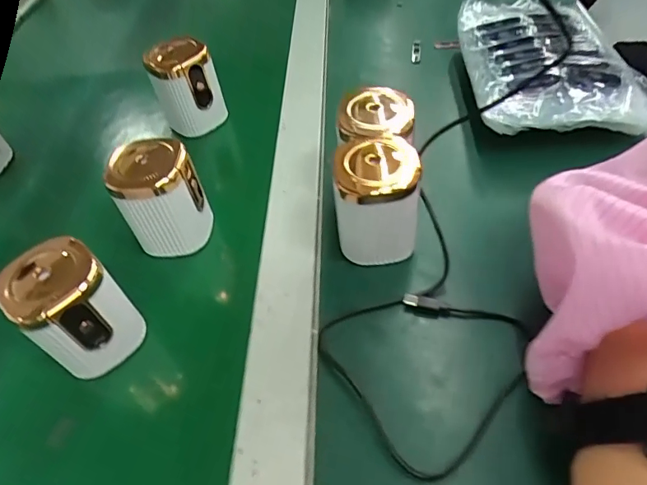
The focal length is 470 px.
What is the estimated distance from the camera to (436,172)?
40.3cm

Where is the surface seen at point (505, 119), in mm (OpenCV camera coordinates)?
(145, -97, 376)

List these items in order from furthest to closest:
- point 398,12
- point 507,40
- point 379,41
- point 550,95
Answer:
point 379,41 → point 398,12 → point 507,40 → point 550,95

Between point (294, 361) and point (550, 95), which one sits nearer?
point (294, 361)

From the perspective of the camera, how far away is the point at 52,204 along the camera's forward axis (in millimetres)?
482

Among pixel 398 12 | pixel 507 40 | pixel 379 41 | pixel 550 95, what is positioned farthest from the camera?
pixel 379 41

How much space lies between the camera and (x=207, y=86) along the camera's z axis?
1.433 ft

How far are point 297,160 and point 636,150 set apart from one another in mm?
262

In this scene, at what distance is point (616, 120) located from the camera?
374mm

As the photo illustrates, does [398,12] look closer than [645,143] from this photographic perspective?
No

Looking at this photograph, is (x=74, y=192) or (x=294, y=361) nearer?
(x=294, y=361)

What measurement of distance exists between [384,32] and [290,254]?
0.398 metres

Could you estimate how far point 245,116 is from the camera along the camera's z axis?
0.664 meters

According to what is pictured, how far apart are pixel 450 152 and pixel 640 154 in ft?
0.437

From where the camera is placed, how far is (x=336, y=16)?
640mm

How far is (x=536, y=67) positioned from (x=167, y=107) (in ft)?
1.094

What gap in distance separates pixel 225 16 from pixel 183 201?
52.5 cm

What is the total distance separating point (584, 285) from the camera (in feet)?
0.674

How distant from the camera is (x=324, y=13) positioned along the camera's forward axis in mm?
565

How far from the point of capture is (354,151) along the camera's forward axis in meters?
0.310

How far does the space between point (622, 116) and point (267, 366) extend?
1.099ft

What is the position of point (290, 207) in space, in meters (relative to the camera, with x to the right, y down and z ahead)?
(-0.026, -0.028, 0.378)

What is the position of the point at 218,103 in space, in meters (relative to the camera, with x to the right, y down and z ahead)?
(-0.099, -0.132, 0.451)
